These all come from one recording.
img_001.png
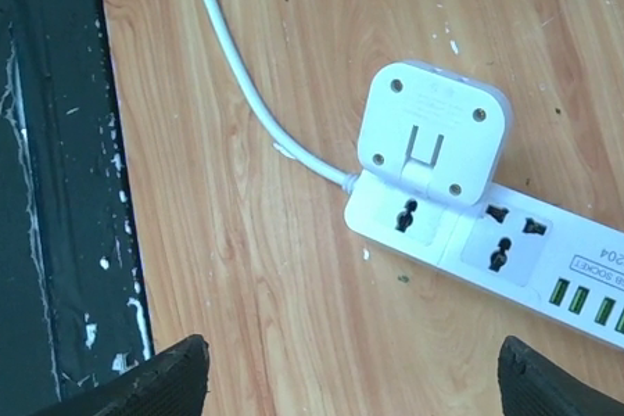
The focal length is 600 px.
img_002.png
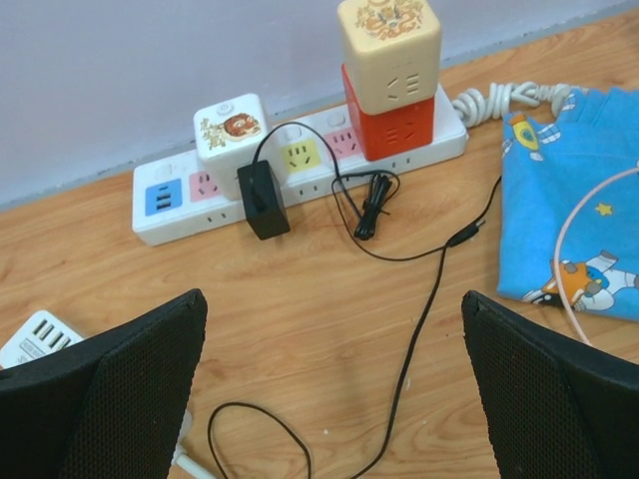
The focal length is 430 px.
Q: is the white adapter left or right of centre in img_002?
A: Left.
